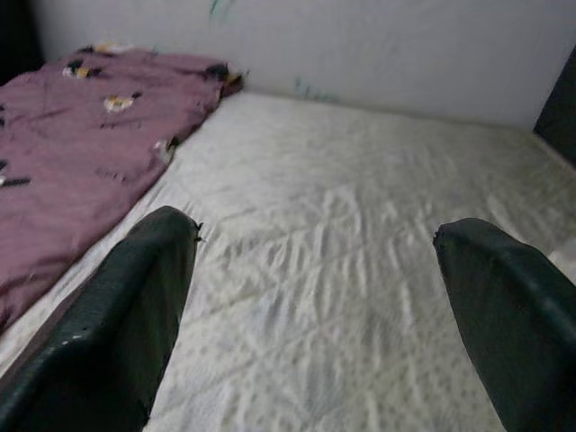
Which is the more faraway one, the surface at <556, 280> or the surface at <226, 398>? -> The surface at <226, 398>.
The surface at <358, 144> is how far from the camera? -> About 107.1 centimeters.
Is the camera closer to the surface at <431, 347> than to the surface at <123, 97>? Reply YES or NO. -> YES.
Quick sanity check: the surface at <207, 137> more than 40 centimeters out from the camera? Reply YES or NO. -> YES.
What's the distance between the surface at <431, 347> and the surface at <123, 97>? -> About 104.4 centimeters.
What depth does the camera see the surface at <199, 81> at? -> About 121.6 centimeters.
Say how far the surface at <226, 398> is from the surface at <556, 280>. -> About 43.2 centimeters.
